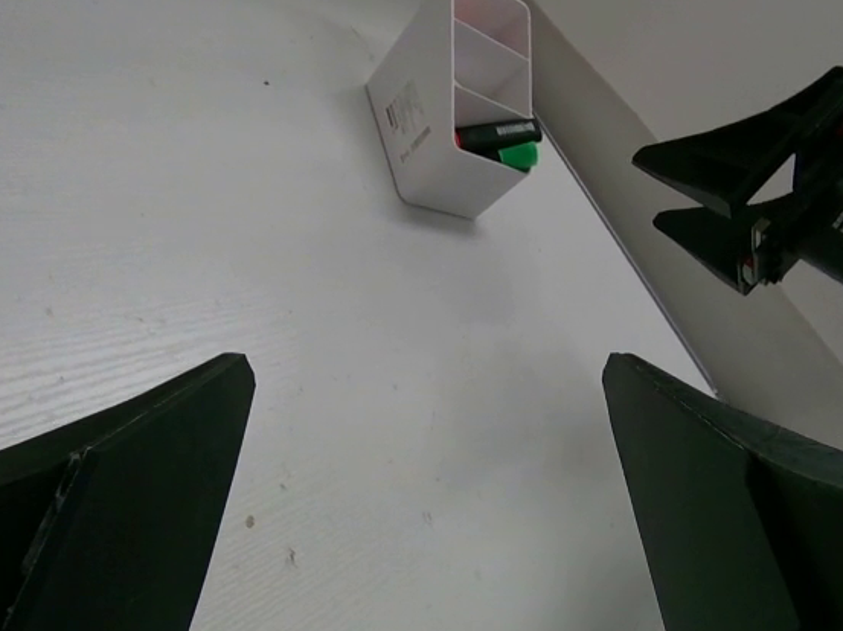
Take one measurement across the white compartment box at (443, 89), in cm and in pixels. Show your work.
Physical span ~ 14.6 cm
Opposite edges: (368, 89), (531, 89)
Span in pixels = 531 - 368 = 163 px
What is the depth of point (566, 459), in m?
0.46
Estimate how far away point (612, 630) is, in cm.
39.9
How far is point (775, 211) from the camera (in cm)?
35.5
